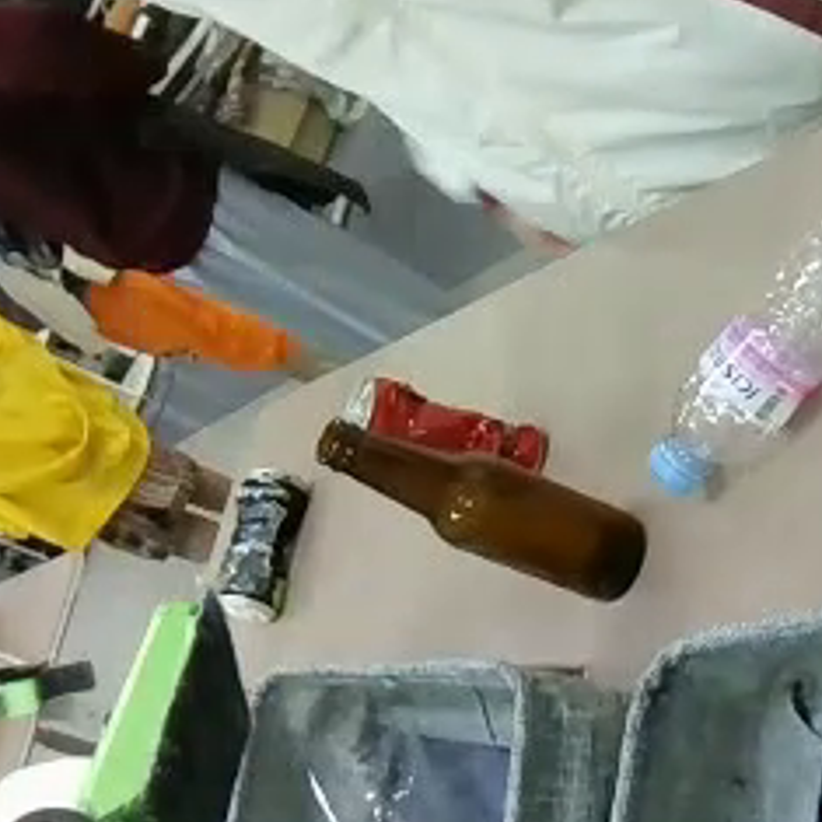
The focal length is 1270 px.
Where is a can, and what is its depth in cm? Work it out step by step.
Location: (271, 501)
Opposite edges: (242, 616), (277, 470)
Size in pixels = √((277 − 242)² + (616 − 470)²) = 150 px
True size ≈ 13.5 cm
Distance from the camera = focal length × true size ÷ size in pixels = 1270 × 13.5 ÷ 150 = 114.3 cm
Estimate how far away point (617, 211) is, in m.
0.916
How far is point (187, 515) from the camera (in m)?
2.711
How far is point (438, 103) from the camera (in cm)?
85.7
